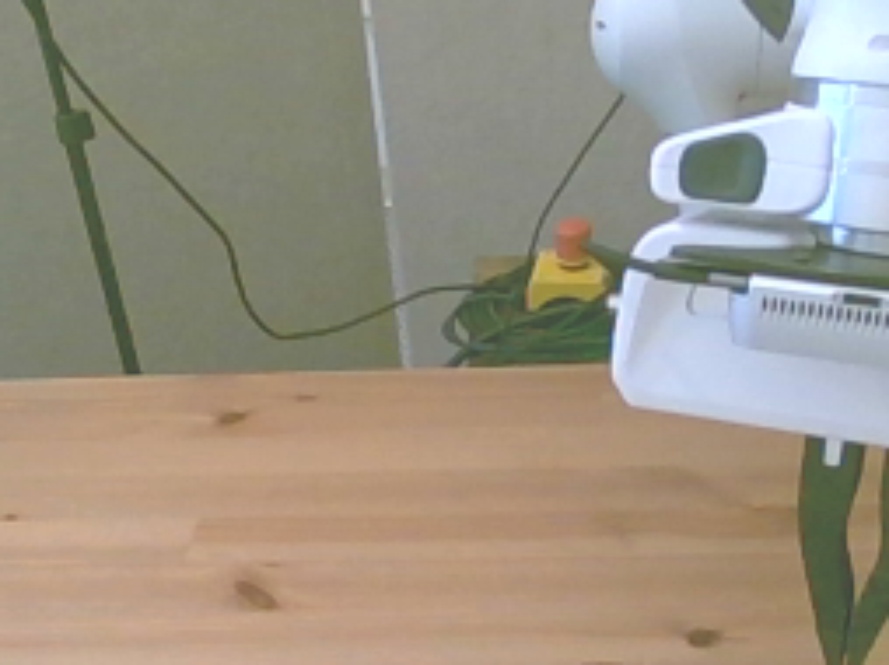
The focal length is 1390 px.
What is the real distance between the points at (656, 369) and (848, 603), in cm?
11.4
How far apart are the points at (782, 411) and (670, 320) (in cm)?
5.3
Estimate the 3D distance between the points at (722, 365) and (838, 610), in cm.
10.3
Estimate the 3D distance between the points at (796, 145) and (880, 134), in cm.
2.9
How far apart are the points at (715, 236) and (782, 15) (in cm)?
8.8
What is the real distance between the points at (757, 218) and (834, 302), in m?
0.040
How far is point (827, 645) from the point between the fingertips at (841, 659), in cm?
1.5
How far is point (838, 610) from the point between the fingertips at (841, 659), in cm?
2.7
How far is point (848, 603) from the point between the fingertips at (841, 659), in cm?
3.0
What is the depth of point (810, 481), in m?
0.513
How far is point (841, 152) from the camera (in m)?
0.447
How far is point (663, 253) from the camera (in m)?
0.498
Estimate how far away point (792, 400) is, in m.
0.499
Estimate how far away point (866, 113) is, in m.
0.439
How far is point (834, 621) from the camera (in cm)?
52.5
